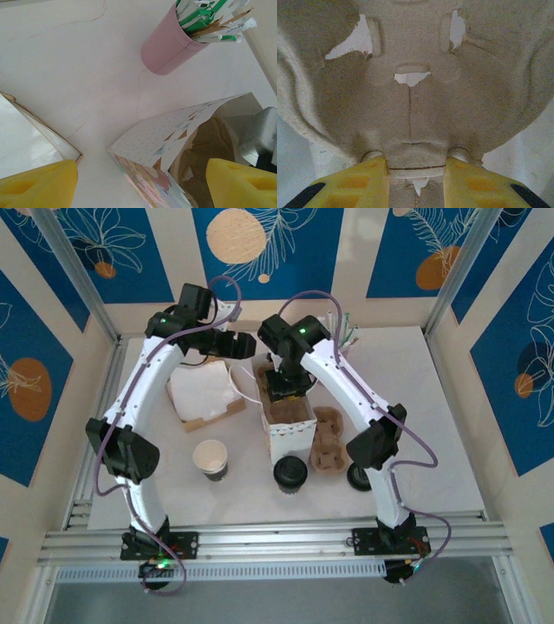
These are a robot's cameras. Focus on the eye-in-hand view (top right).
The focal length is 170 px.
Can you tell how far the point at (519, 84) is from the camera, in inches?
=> around 2.8 inches
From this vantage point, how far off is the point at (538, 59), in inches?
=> around 2.5 inches
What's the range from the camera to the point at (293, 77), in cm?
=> around 6.6 centimeters
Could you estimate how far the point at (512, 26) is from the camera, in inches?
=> around 2.6 inches
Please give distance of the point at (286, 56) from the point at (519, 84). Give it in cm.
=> around 9.2 centimeters
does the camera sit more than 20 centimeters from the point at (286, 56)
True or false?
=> false
